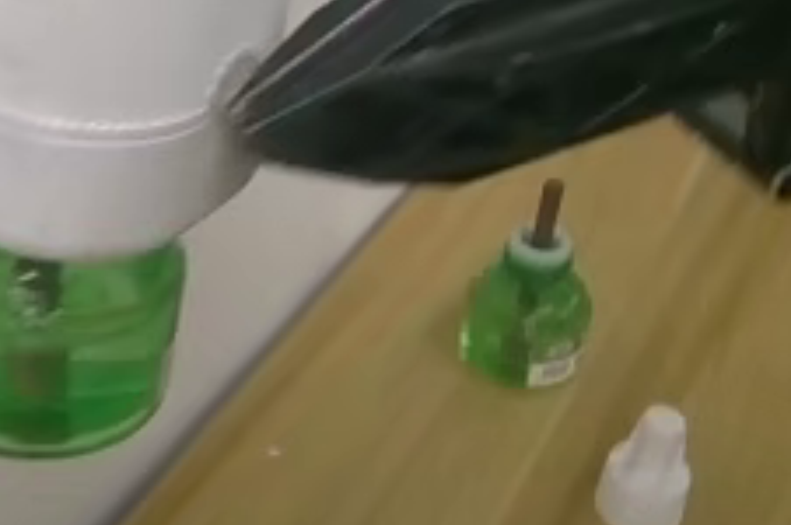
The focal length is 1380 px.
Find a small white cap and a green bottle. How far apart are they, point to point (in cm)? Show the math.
Small white cap: pixel (645, 481), depth ≈ 42.6 cm
Green bottle: pixel (526, 323), depth ≈ 45.9 cm
Difference in the image plane ≈ 5.5 cm
Depth difference = 45.9 - 42.6 = 3.3 cm
Total distance = √(difference in the image plane² + depth difference²) = √(5.5² + 3.3²) = 6.4 cm
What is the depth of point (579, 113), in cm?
17.3
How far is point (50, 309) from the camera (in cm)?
18.9
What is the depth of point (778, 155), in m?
0.196
